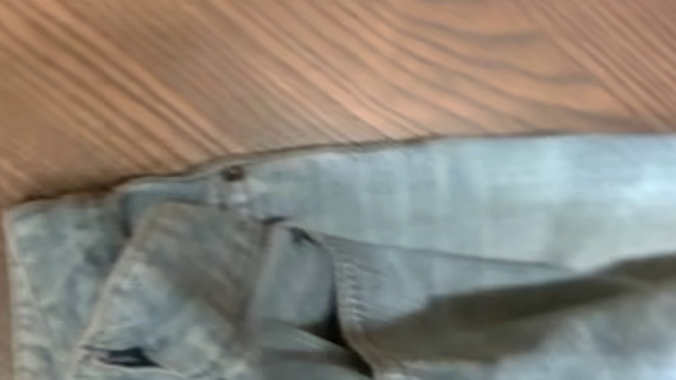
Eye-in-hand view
<question>Determine whether pixel (111, 46) is located at a distance greater than 6 inches from the camera.</question>
<answer>yes</answer>
<question>Need depth of pixel (154, 101) from the camera.</question>
<answer>10.5 inches</answer>
<question>Tell me the distance from the viewpoint to pixel (85, 323).</question>
<answer>9.8 inches</answer>
<question>distance from camera to pixel (40, 296)?</question>
<answer>9.9 inches</answer>
<question>What's the z-distance of pixel (355, 134) from the camera?</question>
<answer>11.3 inches</answer>
